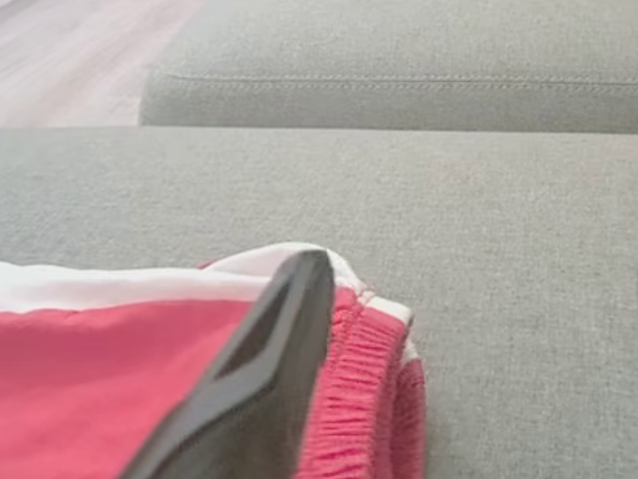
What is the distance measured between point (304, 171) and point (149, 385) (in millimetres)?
185

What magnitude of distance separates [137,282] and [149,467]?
0.228m

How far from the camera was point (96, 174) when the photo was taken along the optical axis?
472 millimetres

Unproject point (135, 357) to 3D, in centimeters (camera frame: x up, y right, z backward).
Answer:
(-4.1, -6.2, -28.5)

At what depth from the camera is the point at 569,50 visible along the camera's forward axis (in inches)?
23.28

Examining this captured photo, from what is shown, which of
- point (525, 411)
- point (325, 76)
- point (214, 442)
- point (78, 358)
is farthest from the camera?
point (325, 76)

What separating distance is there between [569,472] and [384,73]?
444 mm

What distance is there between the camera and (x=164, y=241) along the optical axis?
38.8 centimetres

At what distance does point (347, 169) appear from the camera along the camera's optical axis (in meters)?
0.430

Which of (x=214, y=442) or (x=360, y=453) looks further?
(x=360, y=453)

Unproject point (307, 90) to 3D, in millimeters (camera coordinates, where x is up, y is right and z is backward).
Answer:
(124, -8, -645)

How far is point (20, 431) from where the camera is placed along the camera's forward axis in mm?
280

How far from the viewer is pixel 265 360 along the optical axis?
89mm

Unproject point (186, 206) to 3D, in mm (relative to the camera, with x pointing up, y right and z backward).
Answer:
(17, -66, -417)

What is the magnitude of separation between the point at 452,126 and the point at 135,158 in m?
0.255

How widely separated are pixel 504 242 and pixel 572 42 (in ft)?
1.069

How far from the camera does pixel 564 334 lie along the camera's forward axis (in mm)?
284

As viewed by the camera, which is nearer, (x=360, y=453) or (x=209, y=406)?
(x=209, y=406)

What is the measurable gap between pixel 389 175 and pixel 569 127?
0.773 ft

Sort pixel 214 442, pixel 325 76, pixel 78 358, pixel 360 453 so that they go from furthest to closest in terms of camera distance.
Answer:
pixel 325 76 > pixel 78 358 > pixel 360 453 > pixel 214 442

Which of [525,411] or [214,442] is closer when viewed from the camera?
[214,442]

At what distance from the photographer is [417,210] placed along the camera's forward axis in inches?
14.87

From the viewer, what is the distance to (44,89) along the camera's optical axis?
1572 mm
